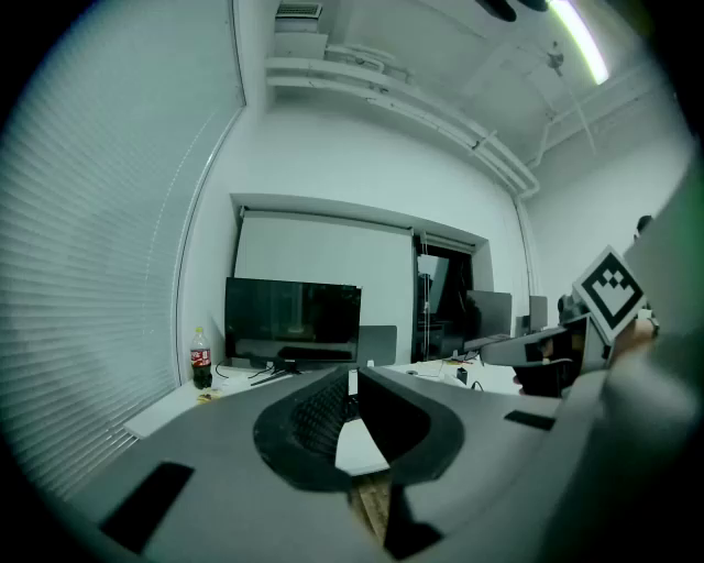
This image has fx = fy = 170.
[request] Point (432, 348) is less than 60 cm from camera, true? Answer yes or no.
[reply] no
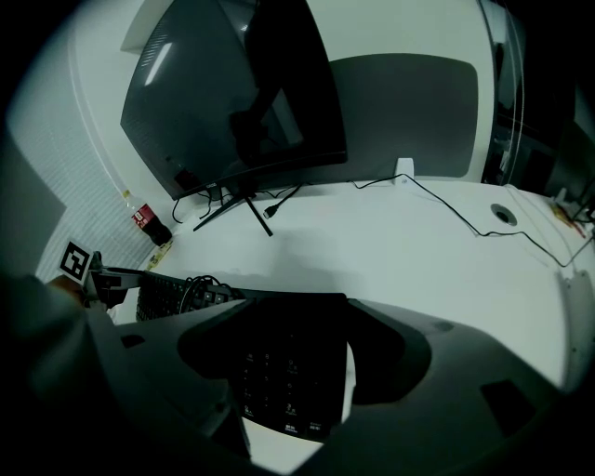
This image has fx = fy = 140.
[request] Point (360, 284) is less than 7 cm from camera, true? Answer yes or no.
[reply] no
